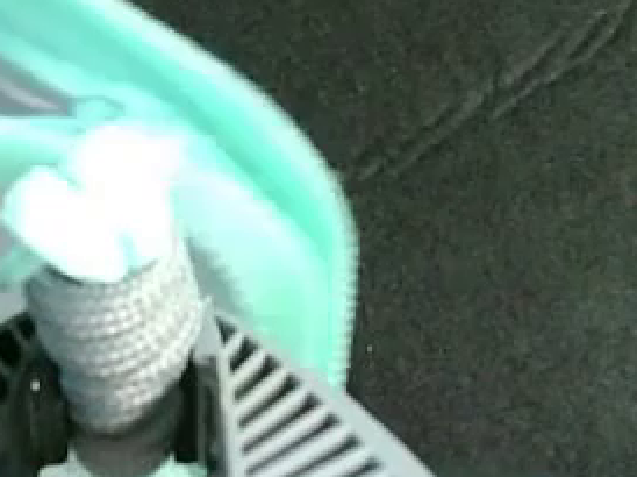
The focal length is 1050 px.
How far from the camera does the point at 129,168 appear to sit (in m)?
0.104

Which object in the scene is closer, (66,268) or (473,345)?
(66,268)

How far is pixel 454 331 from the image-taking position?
0.343m

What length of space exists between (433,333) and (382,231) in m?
0.035

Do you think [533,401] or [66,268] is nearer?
[66,268]

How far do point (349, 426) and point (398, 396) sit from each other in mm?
230

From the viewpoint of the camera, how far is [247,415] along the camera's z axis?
0.108 meters

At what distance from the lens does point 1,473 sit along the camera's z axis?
104 millimetres

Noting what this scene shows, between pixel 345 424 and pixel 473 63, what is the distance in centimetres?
27.5

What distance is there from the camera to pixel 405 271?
13.57 inches

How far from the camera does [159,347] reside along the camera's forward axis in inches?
4.47

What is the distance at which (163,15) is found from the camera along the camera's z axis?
0.347 meters

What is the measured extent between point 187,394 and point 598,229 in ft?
0.865

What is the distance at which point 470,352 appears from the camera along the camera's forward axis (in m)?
0.343

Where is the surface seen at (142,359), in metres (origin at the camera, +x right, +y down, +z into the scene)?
(-0.019, 0.013, 0.113)

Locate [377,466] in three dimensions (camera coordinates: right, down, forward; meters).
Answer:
(0.005, 0.021, 0.102)

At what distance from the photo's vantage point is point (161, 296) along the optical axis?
11.1 cm

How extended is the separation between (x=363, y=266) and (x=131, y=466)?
0.220 metres

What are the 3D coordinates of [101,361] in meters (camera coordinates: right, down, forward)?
(-0.023, 0.013, 0.111)

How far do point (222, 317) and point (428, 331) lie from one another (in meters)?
0.224
